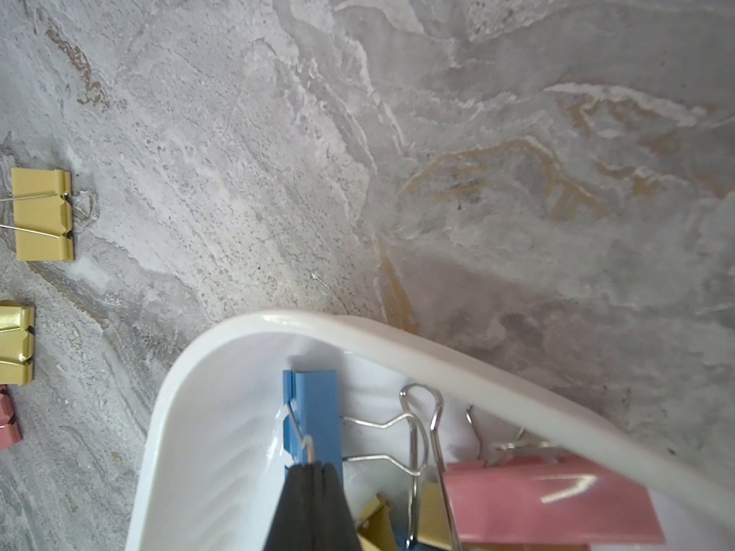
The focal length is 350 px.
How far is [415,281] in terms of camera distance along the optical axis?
5.49 inches

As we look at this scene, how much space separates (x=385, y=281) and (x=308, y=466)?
0.241 ft

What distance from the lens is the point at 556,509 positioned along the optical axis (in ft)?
0.348

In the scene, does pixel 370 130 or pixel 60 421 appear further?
pixel 60 421

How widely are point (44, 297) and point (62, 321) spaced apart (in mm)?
21

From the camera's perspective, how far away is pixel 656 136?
0.121 m

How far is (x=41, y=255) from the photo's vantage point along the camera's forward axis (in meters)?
0.177

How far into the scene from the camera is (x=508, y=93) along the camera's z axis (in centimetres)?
12.9

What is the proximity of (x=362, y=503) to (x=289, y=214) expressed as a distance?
119 mm

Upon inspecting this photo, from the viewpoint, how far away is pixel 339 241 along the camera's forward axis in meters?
0.146

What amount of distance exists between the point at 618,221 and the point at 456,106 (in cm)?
6.3

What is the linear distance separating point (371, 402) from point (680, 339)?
100 millimetres

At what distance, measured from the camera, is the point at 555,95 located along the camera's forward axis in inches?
4.96

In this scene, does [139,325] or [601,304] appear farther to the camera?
[139,325]

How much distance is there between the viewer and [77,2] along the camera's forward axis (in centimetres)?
17.4

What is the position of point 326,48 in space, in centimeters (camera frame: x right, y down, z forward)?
(-1.7, -8.6, 14.3)

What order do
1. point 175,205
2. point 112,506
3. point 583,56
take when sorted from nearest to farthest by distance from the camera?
1. point 583,56
2. point 175,205
3. point 112,506

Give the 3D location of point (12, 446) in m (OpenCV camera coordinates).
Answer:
(-0.255, 0.116, 0.212)

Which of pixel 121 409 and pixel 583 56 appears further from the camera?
pixel 121 409

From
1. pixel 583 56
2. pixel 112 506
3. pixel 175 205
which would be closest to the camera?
pixel 583 56

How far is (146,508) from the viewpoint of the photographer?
97mm

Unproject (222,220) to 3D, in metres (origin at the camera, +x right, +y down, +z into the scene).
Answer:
(-0.070, -0.025, 0.160)

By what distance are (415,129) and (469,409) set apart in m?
0.099
